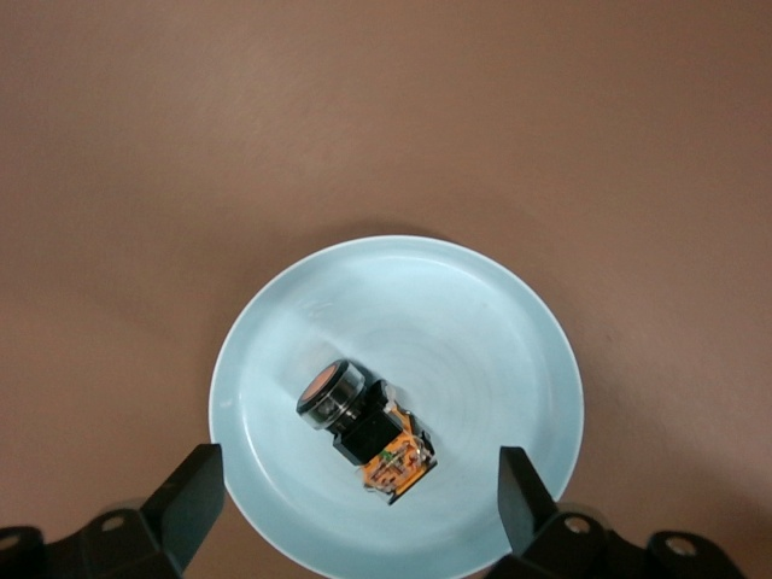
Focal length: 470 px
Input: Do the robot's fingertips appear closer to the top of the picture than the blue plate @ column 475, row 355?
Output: No.
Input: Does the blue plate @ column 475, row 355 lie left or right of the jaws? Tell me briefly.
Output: For the blue plate, it's right.
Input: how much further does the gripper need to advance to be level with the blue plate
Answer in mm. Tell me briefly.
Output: It's 80 millimetres.
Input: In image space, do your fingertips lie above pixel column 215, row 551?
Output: Yes.
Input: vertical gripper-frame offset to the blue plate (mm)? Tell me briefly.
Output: Go 24 millimetres up.
